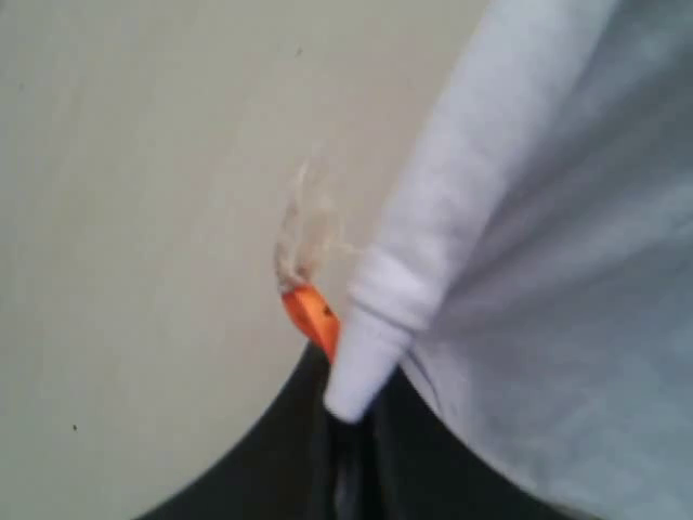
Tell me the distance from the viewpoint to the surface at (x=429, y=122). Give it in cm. Approximately 23.6cm
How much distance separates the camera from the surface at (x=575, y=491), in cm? Approximately 21.4cm
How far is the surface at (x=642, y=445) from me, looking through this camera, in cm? Approximately 20.5cm
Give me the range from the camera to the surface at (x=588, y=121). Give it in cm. Approximately 20.9cm
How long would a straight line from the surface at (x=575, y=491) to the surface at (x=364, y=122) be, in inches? Approximately 7.1in
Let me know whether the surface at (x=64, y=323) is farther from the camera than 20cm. Yes
